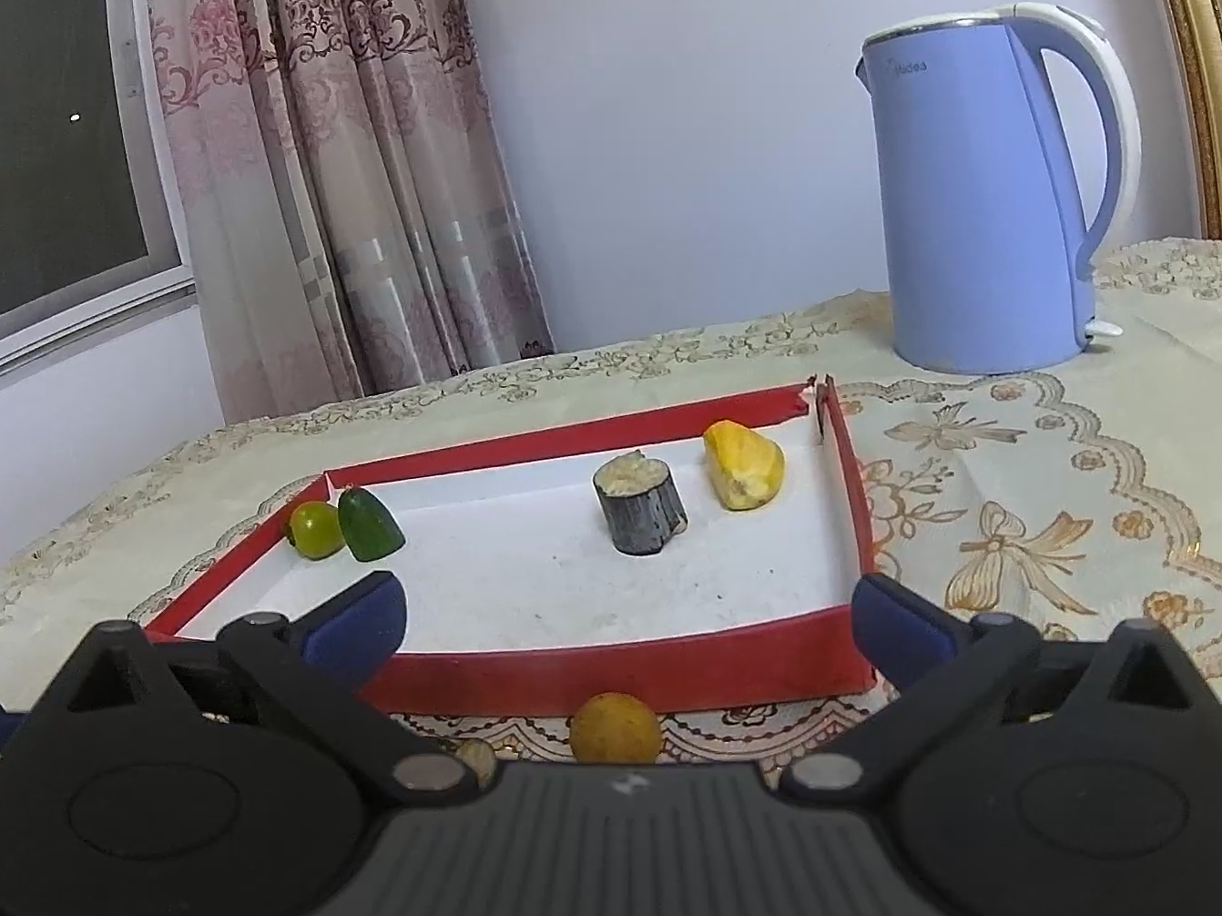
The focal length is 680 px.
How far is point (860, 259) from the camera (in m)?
1.138
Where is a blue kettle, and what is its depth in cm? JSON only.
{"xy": [990, 244], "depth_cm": 37.4}
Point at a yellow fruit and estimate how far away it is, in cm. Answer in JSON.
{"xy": [747, 465], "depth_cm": 31.0}
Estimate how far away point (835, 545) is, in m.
0.264
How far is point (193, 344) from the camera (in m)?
1.037
